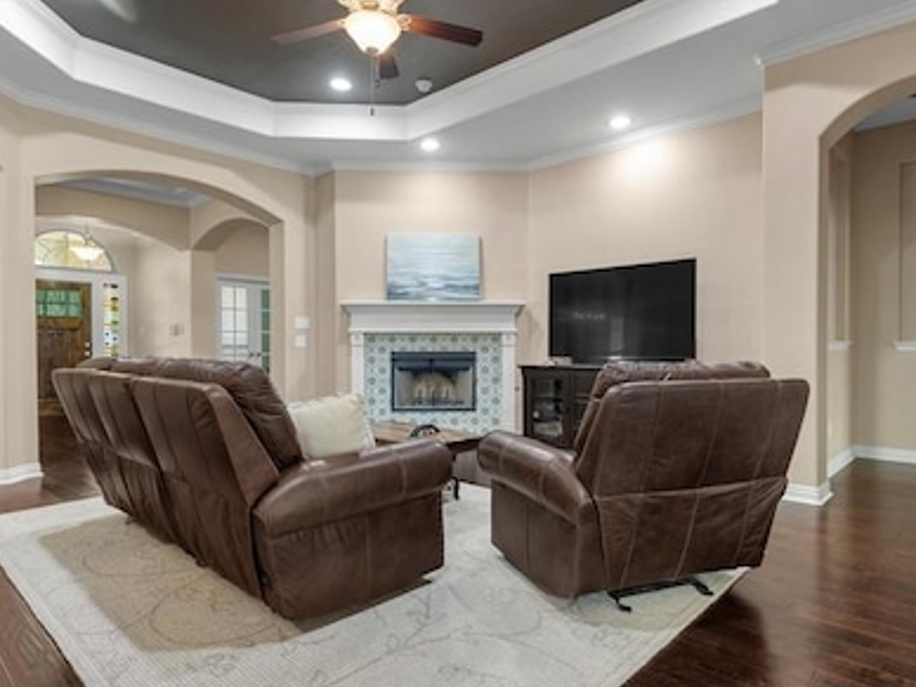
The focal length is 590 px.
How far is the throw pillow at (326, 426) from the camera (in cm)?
244.1
